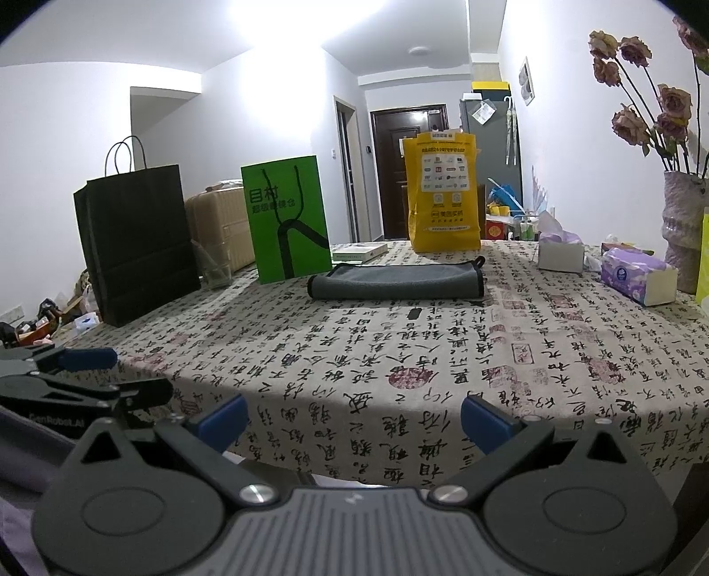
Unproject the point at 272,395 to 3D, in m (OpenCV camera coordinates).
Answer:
(-0.086, 0.079, 0.321)

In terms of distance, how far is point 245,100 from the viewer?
2789mm

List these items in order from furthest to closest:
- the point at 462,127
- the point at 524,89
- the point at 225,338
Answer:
the point at 462,127, the point at 524,89, the point at 225,338

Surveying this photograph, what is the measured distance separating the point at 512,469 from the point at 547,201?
2421 millimetres

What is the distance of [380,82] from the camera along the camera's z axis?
3.989 m

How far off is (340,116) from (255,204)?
3.743 meters

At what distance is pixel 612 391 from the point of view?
238 millimetres

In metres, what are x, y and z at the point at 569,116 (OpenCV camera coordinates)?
(1.071, -1.024, 1.174)

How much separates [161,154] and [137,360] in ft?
13.445

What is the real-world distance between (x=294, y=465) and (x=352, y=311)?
0.803 feet

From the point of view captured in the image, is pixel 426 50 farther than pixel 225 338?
Yes

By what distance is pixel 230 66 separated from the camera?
265.9 centimetres

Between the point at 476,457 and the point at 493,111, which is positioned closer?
the point at 476,457

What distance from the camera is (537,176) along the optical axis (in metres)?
2.115

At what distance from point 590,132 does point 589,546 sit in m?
1.591

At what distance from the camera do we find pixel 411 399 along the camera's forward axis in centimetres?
28.8

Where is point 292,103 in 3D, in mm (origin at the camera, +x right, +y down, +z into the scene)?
(-653, -2144, 2728)

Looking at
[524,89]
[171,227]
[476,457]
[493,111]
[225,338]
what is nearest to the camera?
[476,457]

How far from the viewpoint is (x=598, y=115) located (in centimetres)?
84.8

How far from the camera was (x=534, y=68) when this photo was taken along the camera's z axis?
4.948 feet

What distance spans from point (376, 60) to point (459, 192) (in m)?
4.111

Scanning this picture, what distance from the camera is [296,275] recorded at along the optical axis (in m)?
0.736

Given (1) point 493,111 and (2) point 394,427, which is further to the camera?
(1) point 493,111
